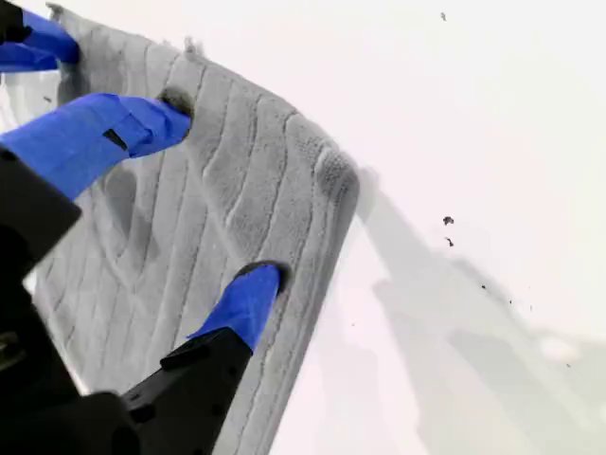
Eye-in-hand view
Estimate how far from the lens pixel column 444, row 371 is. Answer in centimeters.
17.2
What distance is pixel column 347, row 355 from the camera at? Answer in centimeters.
20.2
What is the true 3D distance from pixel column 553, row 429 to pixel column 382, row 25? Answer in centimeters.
16.1
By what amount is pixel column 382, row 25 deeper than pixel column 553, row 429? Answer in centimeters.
2.3
